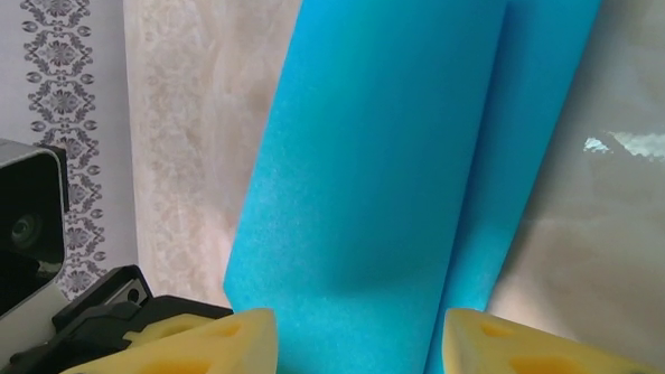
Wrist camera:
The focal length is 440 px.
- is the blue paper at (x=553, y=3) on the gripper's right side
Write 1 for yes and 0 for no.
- 1
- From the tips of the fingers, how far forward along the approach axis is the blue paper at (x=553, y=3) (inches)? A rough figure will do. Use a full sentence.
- Only counting the approach direction, the blue paper at (x=553, y=3) is forward of the fingertip plane by 1 in.
